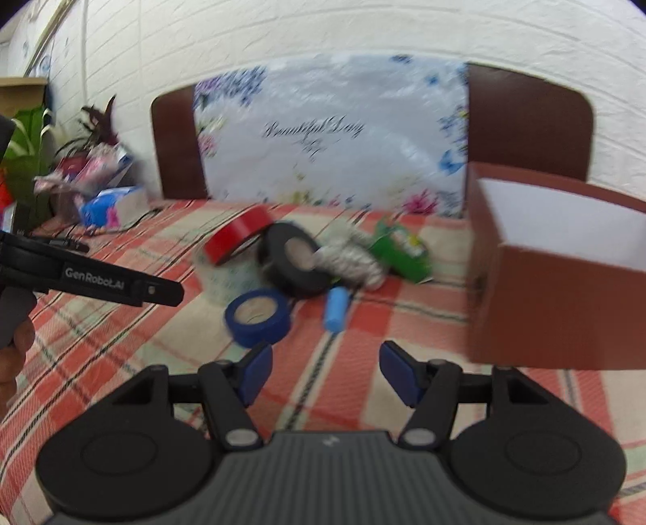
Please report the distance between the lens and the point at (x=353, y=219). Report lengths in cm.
41cm.
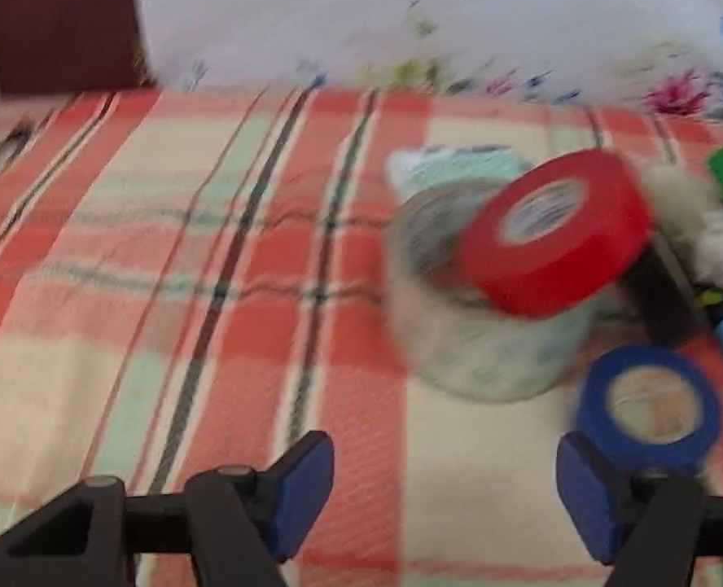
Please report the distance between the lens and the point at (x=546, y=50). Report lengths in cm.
39cm.
